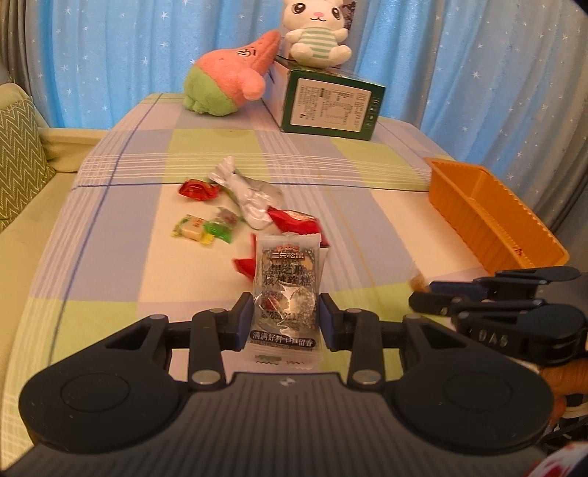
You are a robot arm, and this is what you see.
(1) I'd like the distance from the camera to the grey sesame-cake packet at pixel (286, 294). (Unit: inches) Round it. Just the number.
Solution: 6
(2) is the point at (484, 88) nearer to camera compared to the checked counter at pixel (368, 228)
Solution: No.
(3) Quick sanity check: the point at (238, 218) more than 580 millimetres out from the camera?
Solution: No.
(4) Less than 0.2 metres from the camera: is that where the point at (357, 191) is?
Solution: No.
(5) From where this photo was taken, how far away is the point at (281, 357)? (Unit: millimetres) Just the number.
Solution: 136
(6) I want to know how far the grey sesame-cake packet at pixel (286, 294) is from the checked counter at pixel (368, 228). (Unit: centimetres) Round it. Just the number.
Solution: 22
